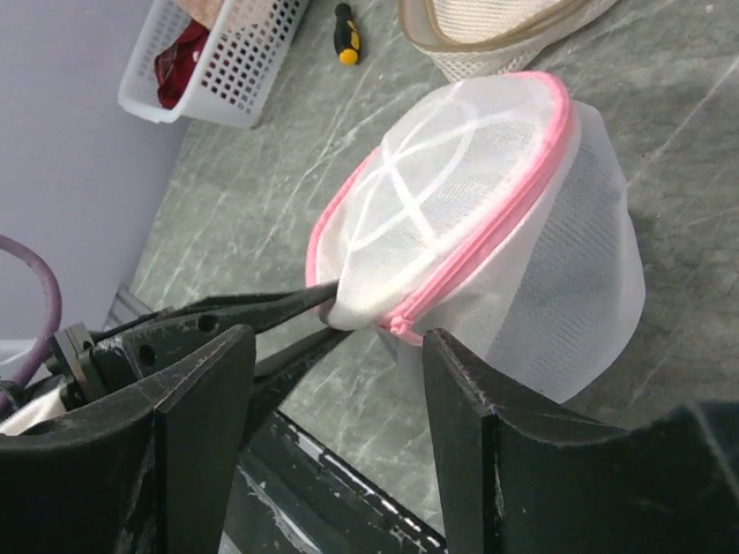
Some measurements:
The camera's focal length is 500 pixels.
Quick one: lateral offset from the jaws to the pink-trimmed laundry bag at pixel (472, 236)?
4.6 centimeters right, roughly.

how much further does the gripper need to advance to be level with the pink-trimmed laundry bag
About 4.4 centimeters along the axis.

